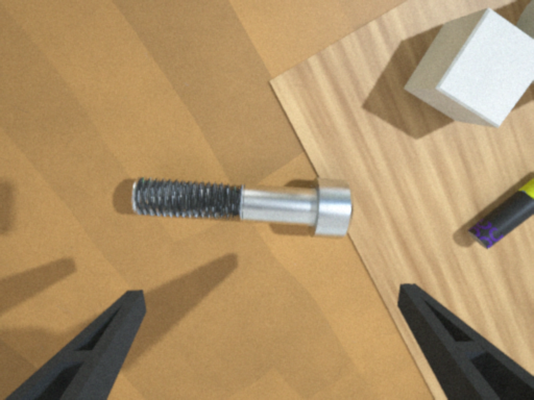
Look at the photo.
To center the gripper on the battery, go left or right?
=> Right.
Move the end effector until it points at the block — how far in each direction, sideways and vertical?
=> Right by 3.3 inches and up by 2.7 inches.
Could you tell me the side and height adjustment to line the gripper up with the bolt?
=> Left by 0.3 inches and up by 0.4 inches.
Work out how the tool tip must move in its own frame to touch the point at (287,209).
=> Right by 0.4 inches, up by 0.2 inches and forward by 2.4 inches.
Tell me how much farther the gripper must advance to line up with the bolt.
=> ~2.4 inches.
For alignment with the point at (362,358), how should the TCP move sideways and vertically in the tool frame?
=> Right by 2.5 inches and down by 4.4 inches.
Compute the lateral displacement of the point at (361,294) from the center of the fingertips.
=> Right by 2.3 inches.
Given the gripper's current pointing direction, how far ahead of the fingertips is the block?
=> ~2.2 inches.
